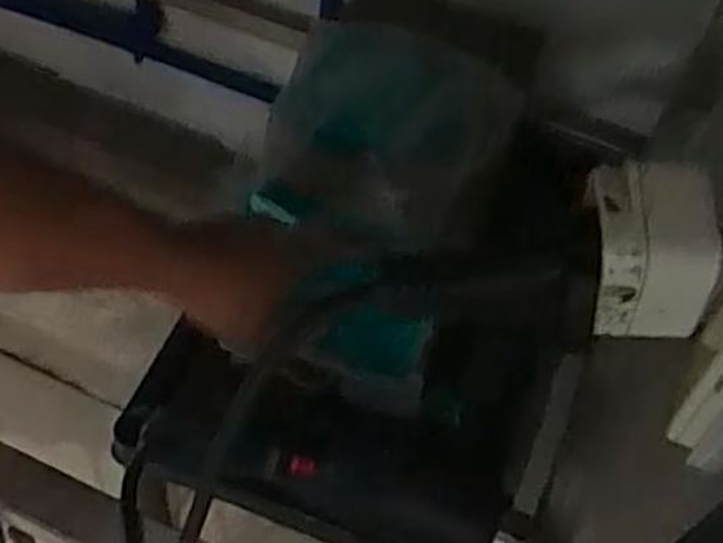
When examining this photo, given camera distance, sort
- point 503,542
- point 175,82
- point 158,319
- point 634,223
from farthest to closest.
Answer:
point 175,82 > point 158,319 > point 503,542 > point 634,223

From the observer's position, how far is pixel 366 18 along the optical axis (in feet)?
2.25

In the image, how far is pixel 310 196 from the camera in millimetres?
617

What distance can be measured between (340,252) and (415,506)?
18.1cm

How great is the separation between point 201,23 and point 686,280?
818 millimetres

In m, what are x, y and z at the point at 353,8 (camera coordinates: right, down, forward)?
(-0.007, -0.211, 0.711)

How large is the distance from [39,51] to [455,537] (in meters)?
0.87

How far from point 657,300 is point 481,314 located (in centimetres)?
45.6

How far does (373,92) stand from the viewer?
0.62 metres

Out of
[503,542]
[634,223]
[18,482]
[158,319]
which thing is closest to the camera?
[634,223]

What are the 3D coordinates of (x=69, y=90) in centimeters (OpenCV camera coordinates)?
(-39.9, -24.8, 119.4)

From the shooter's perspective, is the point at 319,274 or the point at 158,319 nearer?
the point at 319,274

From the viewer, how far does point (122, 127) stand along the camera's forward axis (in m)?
1.22

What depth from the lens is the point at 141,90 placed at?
111.8cm

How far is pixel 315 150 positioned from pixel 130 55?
0.53m

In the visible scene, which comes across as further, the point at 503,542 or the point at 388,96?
the point at 388,96

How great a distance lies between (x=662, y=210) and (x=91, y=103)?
1.11 m

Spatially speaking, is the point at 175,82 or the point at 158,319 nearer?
the point at 158,319

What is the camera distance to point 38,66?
3.847 ft

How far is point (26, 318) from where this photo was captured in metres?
0.98

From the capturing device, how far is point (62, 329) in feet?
3.21

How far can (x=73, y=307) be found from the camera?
0.98 meters

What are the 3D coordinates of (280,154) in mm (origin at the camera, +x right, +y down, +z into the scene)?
(-57, -81, 613)
